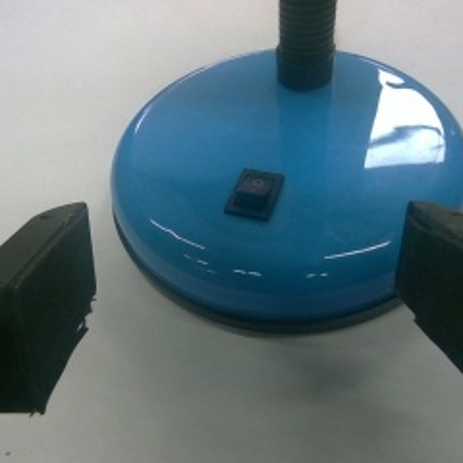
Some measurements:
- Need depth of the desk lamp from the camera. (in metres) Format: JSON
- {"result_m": 0.137}
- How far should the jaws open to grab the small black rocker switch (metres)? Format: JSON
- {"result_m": 0.014}
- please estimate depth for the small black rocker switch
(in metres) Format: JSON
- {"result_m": 0.141}
